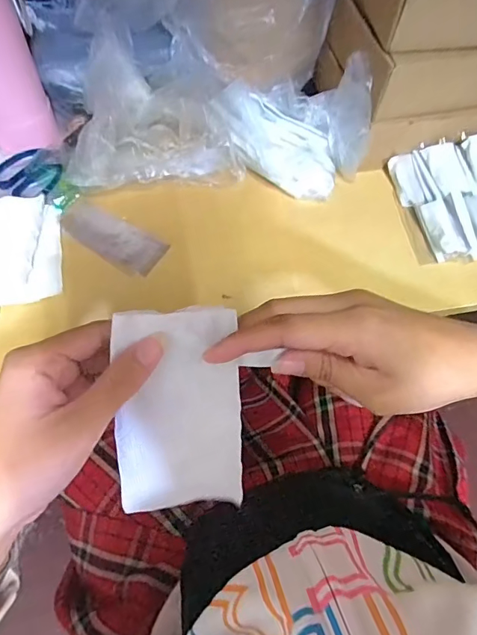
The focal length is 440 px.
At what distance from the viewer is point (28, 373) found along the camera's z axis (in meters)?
0.208

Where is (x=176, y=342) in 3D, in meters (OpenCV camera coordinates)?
(-0.034, 0.014, 0.236)

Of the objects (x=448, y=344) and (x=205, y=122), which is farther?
(x=205, y=122)

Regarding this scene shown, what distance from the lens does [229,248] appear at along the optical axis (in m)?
0.513

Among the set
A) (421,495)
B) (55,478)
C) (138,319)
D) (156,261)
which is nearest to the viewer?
(55,478)

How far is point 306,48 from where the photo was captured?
1.729 ft

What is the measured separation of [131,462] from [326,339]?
0.132 m

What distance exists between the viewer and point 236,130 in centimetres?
54.4

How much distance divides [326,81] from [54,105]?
0.371m

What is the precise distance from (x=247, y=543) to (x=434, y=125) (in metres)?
0.525

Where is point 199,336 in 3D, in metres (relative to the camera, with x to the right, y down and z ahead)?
(-0.021, 0.010, 0.239)

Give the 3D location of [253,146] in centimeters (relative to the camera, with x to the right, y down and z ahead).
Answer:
(1.8, -21.0, 53.7)

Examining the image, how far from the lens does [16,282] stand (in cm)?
46.1

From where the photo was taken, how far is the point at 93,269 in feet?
1.601

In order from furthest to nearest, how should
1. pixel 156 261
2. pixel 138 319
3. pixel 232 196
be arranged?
pixel 232 196 > pixel 156 261 > pixel 138 319

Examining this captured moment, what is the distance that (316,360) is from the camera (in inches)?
9.40

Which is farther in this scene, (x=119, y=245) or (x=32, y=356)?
(x=119, y=245)

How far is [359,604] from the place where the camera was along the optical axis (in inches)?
8.07

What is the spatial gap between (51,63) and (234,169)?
0.836 ft

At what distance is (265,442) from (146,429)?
30.9cm

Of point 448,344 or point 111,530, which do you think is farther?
point 111,530

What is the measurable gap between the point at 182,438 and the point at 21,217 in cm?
36.2

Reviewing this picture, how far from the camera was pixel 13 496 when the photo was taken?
0.635ft
